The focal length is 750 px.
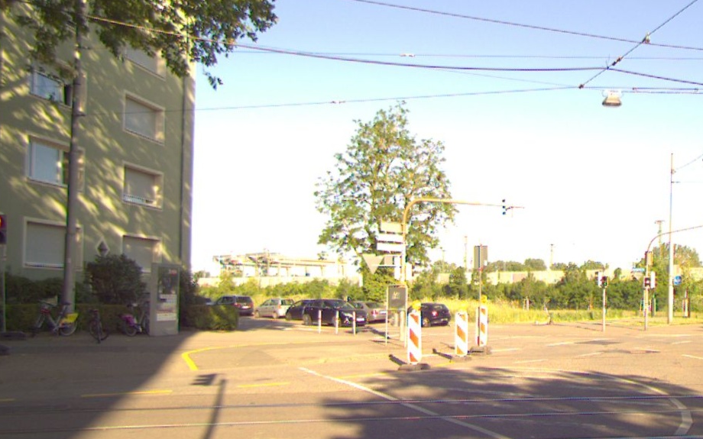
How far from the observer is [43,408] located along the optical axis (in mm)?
10155

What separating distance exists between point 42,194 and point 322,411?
22.9 metres

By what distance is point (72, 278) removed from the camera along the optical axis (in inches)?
1071

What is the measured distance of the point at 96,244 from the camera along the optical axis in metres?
32.6

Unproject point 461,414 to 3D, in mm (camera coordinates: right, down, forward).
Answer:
(1373, 2346, 9205)

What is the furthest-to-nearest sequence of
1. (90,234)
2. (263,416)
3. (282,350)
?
(90,234)
(282,350)
(263,416)

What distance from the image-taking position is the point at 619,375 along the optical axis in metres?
13.0

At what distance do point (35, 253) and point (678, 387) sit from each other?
81.1 feet

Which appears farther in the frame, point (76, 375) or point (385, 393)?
point (76, 375)

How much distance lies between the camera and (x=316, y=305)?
3441 cm

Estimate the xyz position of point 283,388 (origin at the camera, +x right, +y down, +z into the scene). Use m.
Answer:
(-1.01, 2.50, 11.70)

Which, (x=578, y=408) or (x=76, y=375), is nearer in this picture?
(x=578, y=408)

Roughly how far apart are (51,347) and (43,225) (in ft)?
39.4

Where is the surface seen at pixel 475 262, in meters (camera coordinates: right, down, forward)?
(3.46, 1.13, 20.69)

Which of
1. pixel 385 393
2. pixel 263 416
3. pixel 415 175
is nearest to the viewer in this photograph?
pixel 263 416

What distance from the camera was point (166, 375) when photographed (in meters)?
14.5

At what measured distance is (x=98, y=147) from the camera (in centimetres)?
3298

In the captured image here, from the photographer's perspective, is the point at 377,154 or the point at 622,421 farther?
the point at 377,154

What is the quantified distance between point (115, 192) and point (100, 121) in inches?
112

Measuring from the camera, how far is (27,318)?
23832 mm

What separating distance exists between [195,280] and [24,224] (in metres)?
7.46

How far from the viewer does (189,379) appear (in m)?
13.7

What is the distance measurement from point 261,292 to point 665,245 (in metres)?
38.7
